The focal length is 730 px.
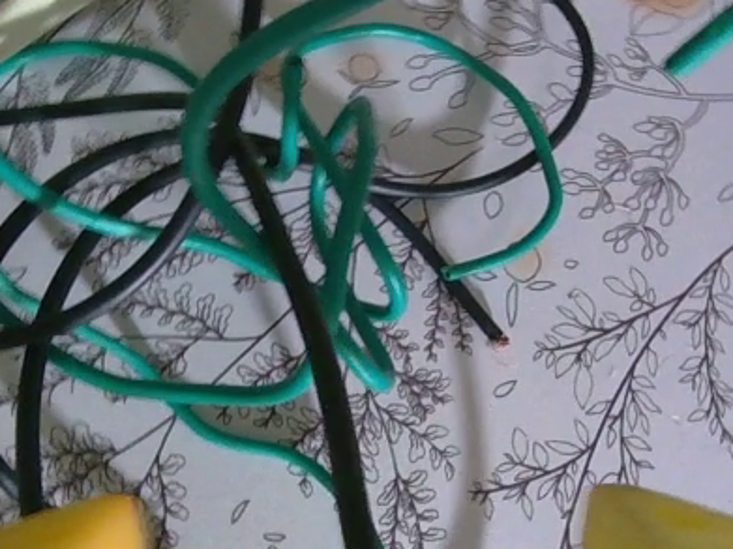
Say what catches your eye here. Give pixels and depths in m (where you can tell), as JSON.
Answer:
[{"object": "table", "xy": [717, 336], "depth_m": 0.167}, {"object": "black strand", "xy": [340, 430]}, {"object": "worktop", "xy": [717, 373], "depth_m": 0.165}]

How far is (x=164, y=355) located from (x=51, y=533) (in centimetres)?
5.9

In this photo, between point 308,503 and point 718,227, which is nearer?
point 308,503

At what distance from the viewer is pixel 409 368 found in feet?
0.49

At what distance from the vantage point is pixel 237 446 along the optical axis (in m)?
0.14

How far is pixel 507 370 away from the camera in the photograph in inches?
6.02

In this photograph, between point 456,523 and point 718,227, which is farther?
point 718,227

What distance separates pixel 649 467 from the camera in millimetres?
155

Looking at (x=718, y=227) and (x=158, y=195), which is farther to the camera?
(x=718, y=227)

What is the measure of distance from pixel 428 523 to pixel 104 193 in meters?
0.09

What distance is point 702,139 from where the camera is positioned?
7.05 inches

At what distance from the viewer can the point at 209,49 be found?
0.15m

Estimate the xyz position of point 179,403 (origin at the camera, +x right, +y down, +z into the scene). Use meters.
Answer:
(-0.034, 0.024, 0.133)

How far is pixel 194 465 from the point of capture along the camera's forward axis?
13.4cm

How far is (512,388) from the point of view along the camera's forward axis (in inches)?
5.99

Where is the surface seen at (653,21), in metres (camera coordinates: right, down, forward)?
(0.072, -0.064, 0.184)

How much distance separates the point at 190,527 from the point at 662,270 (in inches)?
4.54
